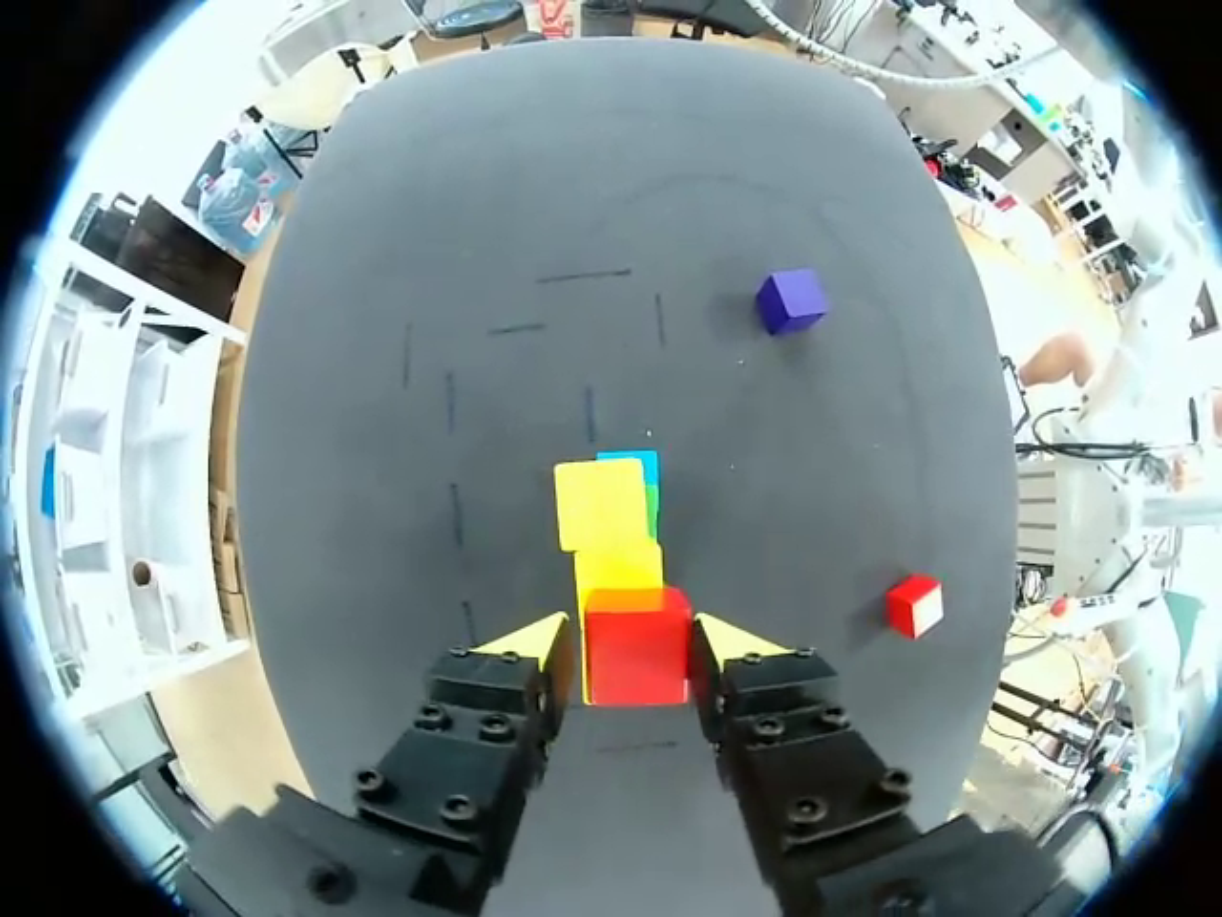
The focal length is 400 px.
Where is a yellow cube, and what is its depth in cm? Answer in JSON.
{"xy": [600, 495], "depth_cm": 13.7}
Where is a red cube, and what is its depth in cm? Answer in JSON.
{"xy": [913, 602], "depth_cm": 20.1}
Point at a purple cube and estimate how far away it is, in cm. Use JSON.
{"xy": [791, 300], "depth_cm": 20.7}
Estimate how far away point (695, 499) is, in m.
0.227
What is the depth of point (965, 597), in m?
0.234
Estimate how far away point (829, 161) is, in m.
0.256
